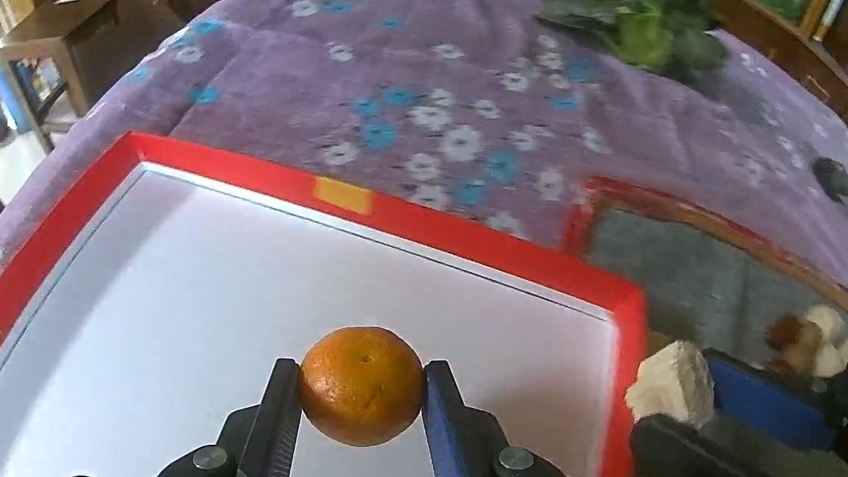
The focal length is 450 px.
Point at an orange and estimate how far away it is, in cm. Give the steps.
Pixel: (360, 384)
Edges: (362, 326), (362, 447)
Span in the image = 447 − 326 = 121 px
Real span ≈ 3.1 cm
Depth = focal length × real span ÷ span in the image = 450 × 3.1 ÷ 121 = 11.5 cm
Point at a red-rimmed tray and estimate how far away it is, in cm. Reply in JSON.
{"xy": [498, 257], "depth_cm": 18.5}
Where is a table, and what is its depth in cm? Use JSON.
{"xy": [438, 97], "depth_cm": 27.3}
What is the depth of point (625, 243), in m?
0.209
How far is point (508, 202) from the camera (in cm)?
22.8
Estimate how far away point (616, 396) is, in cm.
15.4
